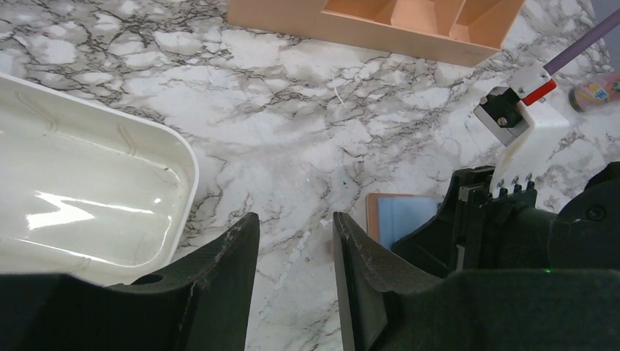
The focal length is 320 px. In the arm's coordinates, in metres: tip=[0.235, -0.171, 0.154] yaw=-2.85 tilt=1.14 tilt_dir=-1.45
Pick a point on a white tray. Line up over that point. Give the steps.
White tray: at (99, 168)
Going straight down, the gripper lands at: (245, 236)
Gap right in the picture ≈ -0.117 m
Gap up in the picture ≈ 0.050 m
Picture right, in the arm's axes = (cos(yaw), sin(yaw)) = (cos(-2.85), sin(-2.85)) = (-0.958, -0.287)
Picture up, in the arm's axes = (-sin(yaw), cos(yaw)) = (0.287, -0.958)
Move = gap right · picture right + gap up · picture up = -0.117 · (-0.958, -0.287) + 0.050 · (0.287, -0.958) = (0.126, -0.014) m
Target = tip + move = (0.235, -0.171) + (0.126, -0.014) = (0.361, -0.185) m
Length of the move = √(0.126² + (-0.014)²) = 0.127 m
Lined up to begin with (within 0.02 m)? 0.127 ≥ 0.02, so no
